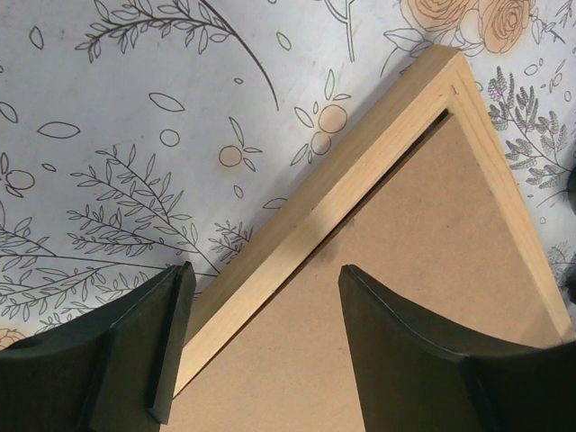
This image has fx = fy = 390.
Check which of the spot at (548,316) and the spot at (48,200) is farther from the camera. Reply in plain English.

For the spot at (548,316) versus the spot at (48,200), the deeper object is the spot at (548,316).

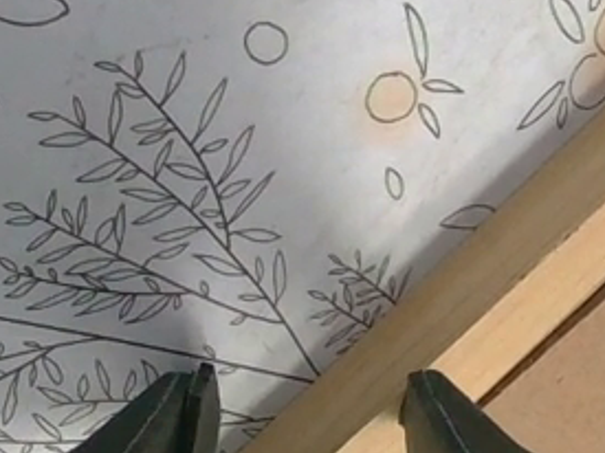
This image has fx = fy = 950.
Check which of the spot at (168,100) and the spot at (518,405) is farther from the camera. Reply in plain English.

For the spot at (168,100) versus the spot at (518,405), the deeper object is the spot at (518,405).

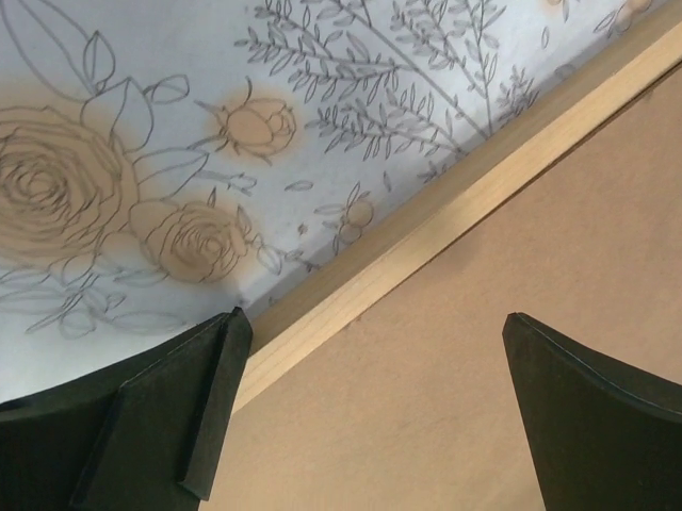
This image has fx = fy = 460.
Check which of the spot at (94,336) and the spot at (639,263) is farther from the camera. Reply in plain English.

For the spot at (94,336) versus the spot at (639,263), the deeper object is the spot at (639,263).

